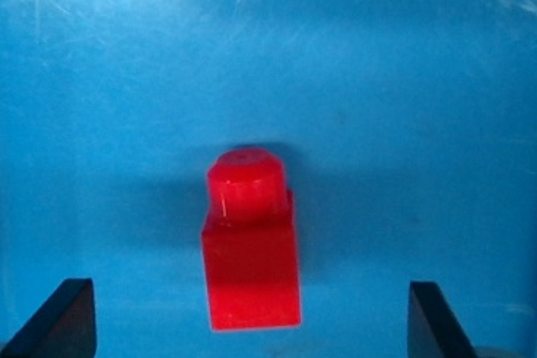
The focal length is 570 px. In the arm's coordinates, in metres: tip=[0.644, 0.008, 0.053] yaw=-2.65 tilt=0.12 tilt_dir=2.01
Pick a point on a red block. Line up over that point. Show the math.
Red block: pixel (247, 237)
Spot straight below the gripper: (254, 281)
Error right in the image ≈ -0.002 m
Error up in the image ≈ 0.015 m
Image right, in the arm's axes = (cos(yaw), sin(yaw)) = (cos(-2.65), sin(-2.65)) = (-0.882, -0.472)
Image up, in the arm's axes = (-sin(yaw), cos(yaw)) = (0.472, -0.882)
Move = error right × image right + error up × image up = -0.002 × (-0.882, -0.472) + 0.015 × (0.472, -0.882) = (0.009, -0.012) m
New position = tip + move = (0.644, 0.008) + (0.009, -0.012) = (0.653, -0.004) m
Distance to move = √(0.009² + (-0.012)²) = 0.015 m
Lined up before the move (within 0.02 m)? 0.015 < 0.02, so yes
